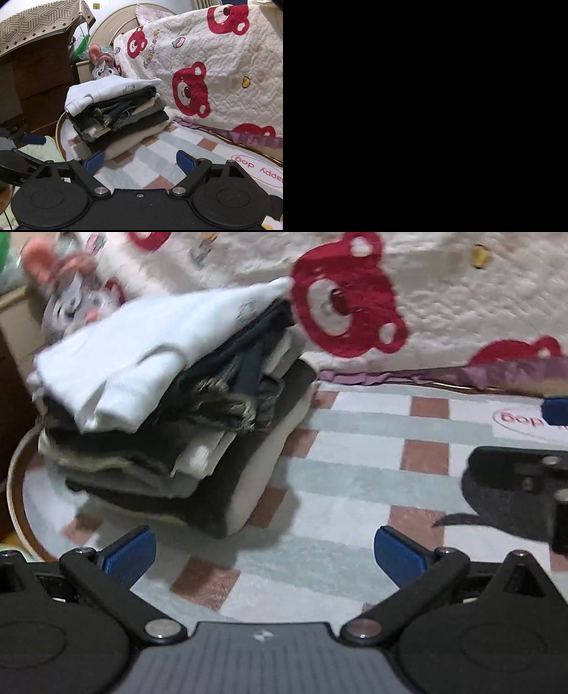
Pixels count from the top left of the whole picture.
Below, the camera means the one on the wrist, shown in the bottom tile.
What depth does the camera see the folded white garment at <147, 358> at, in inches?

11.1 in

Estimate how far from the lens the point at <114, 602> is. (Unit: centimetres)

7.0 cm

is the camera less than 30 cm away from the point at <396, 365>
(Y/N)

N

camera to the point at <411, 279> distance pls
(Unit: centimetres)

50.4 cm

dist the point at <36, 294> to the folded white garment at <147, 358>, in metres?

0.637 m

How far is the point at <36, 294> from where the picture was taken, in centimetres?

59.6 cm

